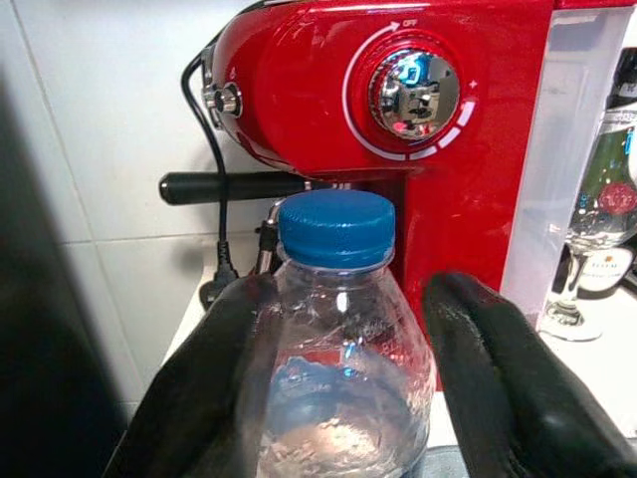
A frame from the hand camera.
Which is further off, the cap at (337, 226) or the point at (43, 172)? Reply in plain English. Of the cap at (337, 226) and the point at (43, 172), the one sitting further away is the point at (43, 172).
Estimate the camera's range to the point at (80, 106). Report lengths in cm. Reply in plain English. Along the camera's viewing axis, the point at (80, 106) is 42.4 centimetres out.
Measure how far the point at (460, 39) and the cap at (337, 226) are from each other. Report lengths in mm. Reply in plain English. The distance from the point at (460, 39) to the cap at (337, 226) is 167 millimetres.
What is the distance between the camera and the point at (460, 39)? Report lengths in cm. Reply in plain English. From the lens, the point at (460, 39) is about 20.8 centimetres away.
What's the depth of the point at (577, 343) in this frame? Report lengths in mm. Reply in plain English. The camera sees the point at (577, 343) at a depth of 368 millimetres.
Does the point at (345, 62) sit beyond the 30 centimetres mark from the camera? No
